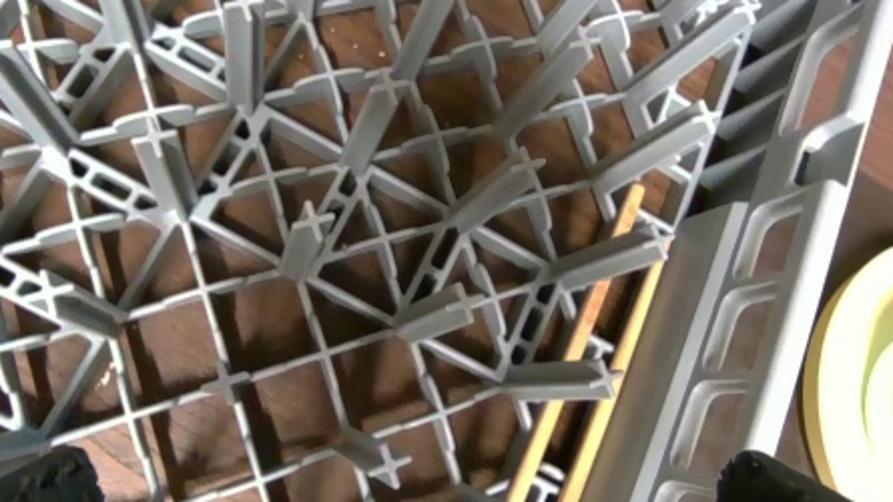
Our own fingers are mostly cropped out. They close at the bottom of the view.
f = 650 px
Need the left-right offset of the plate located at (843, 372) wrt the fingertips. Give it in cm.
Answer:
right by 21.7
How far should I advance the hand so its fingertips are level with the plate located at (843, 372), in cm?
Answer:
19.0
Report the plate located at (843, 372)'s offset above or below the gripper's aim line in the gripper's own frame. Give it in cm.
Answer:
down by 11.7
